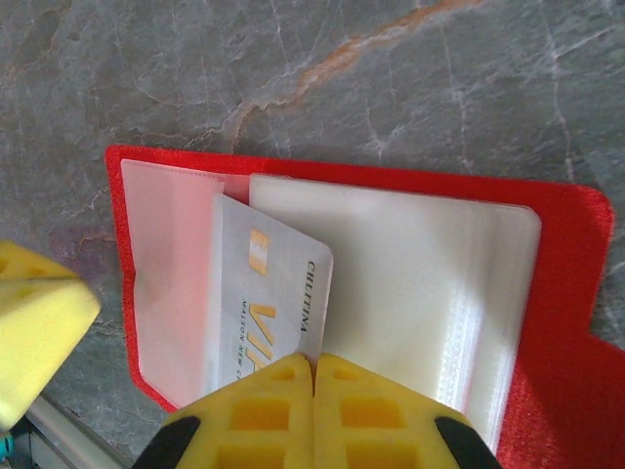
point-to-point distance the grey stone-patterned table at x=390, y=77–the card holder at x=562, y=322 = 0.066 metres
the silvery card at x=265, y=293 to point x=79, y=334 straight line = 0.063 metres
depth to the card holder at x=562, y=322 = 0.076 metres
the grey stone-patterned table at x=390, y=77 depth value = 0.092 metres
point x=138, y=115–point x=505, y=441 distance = 0.157 metres
